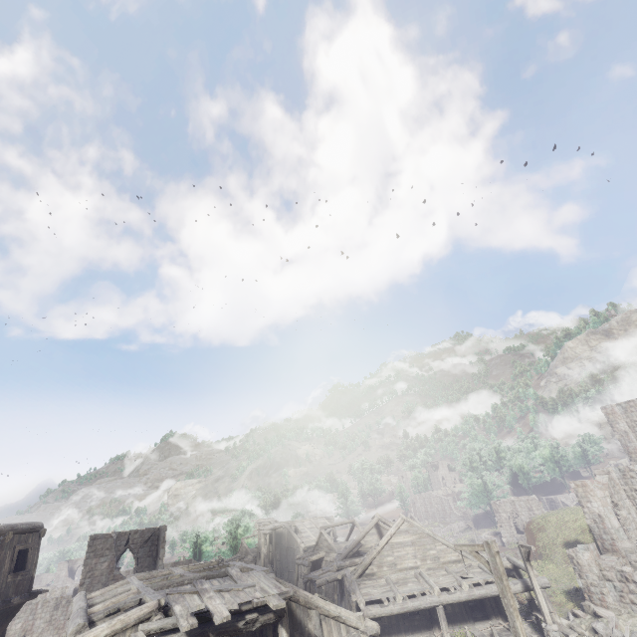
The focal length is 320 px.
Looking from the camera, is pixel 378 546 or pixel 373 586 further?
pixel 378 546

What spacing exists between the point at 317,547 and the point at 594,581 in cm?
3261

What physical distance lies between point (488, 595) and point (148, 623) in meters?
19.0

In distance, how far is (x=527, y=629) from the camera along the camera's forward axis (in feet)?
62.2

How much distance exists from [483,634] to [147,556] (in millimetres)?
29407

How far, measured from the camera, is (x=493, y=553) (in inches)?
398

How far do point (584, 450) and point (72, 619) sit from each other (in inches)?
3733

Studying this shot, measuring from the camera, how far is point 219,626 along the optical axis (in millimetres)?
10836

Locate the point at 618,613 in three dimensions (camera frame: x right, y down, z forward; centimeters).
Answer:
(1671, 1643, 1773)

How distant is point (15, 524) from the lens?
15594 millimetres

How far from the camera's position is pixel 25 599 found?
15406 millimetres

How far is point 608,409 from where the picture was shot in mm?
34938

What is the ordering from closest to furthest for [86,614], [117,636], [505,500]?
[117,636], [86,614], [505,500]

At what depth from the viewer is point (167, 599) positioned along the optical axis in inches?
447

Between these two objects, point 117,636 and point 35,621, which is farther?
point 35,621

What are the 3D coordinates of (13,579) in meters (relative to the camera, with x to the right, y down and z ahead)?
(-14.36, 12.30, 14.99)

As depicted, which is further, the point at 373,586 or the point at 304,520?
the point at 304,520

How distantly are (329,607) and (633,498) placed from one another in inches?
1061

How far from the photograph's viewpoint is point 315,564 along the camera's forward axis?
42.0 m

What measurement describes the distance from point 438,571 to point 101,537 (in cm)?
2636

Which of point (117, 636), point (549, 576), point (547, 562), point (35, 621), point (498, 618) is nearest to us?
point (117, 636)

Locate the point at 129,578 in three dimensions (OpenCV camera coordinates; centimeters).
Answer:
(-987, 1362, 1667)

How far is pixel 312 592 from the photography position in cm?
4134
